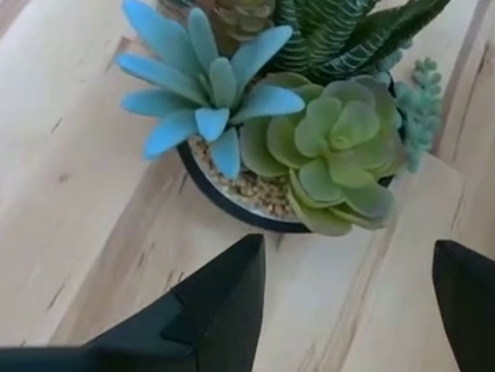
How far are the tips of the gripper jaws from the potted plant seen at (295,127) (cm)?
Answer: 6.5 cm
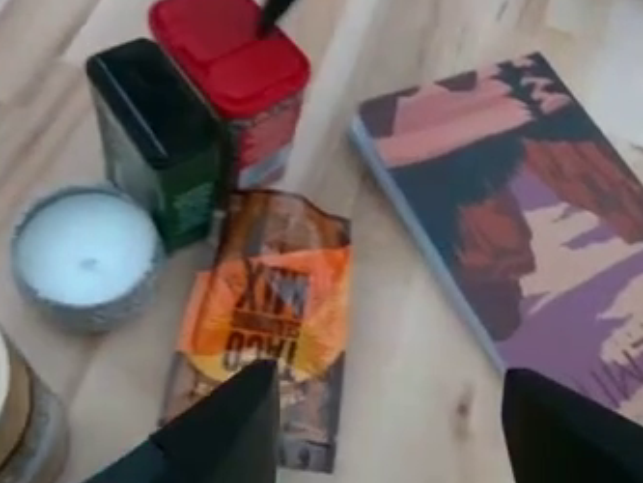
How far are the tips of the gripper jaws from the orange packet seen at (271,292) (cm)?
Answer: 18.8 cm
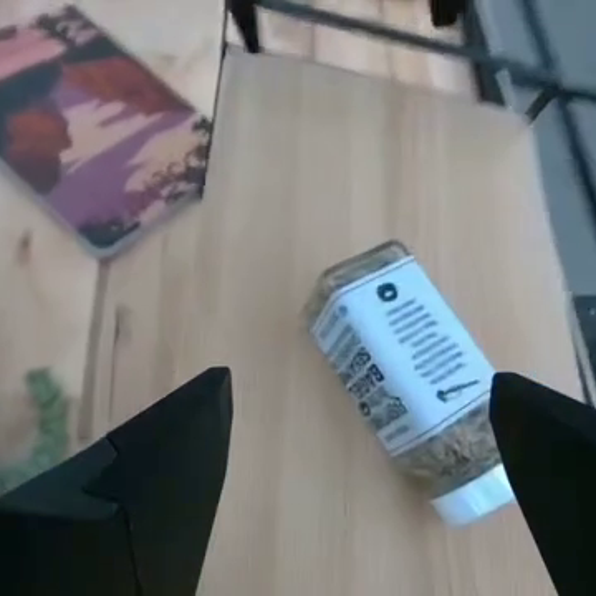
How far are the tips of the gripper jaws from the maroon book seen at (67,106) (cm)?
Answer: 42.1 cm
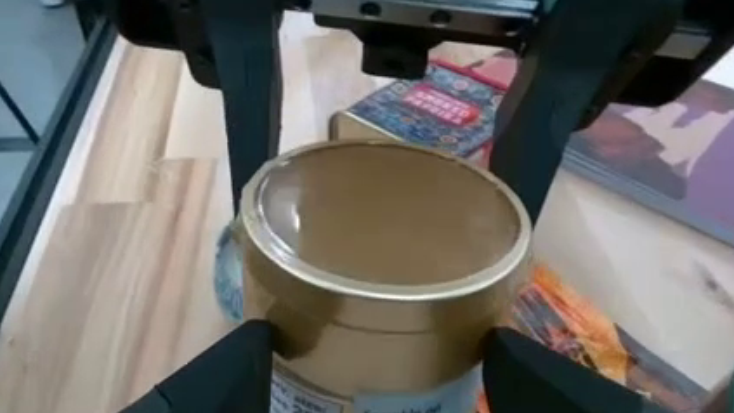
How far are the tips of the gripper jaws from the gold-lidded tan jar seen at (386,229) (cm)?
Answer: 2.2 cm
